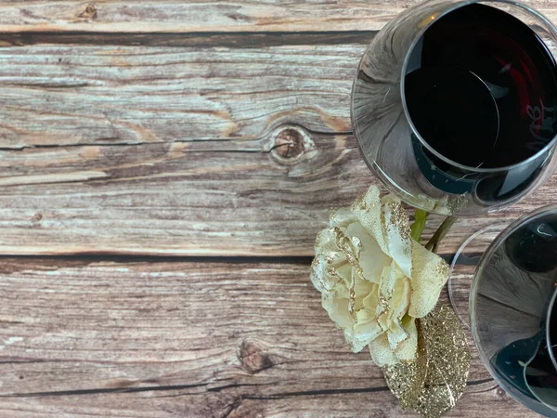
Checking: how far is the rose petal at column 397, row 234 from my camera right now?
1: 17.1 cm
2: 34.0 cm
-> 2
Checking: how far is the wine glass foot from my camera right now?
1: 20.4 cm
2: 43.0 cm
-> 2
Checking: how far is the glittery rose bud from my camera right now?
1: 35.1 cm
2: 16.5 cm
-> 1
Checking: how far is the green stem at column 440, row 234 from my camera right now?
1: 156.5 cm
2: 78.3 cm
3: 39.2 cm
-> 3
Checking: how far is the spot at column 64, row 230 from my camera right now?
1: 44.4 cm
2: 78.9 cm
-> 1
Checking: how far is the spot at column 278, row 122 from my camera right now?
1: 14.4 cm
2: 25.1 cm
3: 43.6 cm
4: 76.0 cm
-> 3
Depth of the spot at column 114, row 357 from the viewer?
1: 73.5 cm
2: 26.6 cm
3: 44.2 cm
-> 3
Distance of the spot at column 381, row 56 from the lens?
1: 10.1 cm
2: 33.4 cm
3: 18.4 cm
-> 2
